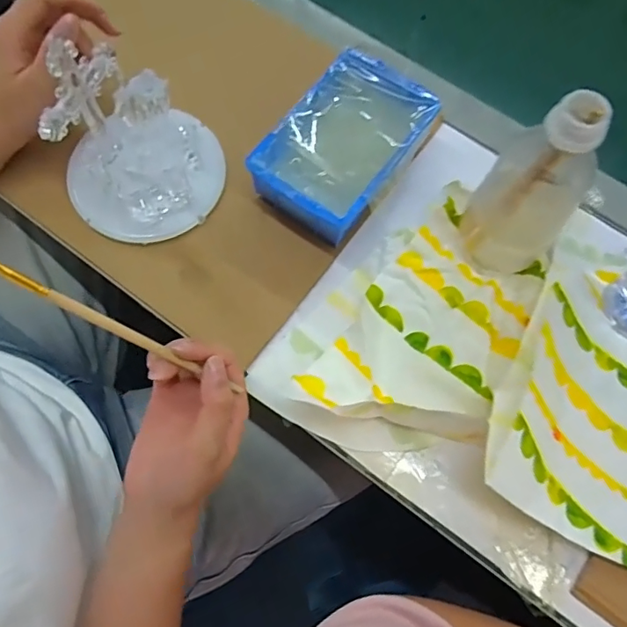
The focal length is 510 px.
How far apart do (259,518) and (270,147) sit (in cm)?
34.3

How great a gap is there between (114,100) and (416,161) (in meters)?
0.264

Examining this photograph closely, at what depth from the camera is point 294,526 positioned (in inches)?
21.72

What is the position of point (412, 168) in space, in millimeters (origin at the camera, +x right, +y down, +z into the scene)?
(92, -135, 472)

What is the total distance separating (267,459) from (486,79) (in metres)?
0.540

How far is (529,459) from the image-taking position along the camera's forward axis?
33.0cm

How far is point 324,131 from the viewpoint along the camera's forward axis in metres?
0.409

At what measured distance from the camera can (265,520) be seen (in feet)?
1.629

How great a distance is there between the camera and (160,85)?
39.6 centimetres

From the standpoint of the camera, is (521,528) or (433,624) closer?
(433,624)

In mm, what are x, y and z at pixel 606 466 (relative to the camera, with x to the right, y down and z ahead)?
(217, 113, 377)

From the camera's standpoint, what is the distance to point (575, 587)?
1.174ft

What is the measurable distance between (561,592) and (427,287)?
23.6 centimetres

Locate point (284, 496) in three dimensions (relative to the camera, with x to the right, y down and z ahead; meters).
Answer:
(-0.029, 0.182, 0.506)

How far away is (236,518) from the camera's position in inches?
18.85

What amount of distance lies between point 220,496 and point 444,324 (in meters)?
0.256

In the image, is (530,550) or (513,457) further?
(530,550)

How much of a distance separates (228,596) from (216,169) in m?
0.892

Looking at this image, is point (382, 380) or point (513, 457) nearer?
point (513, 457)

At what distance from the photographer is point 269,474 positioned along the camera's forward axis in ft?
1.624

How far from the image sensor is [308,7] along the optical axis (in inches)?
20.02
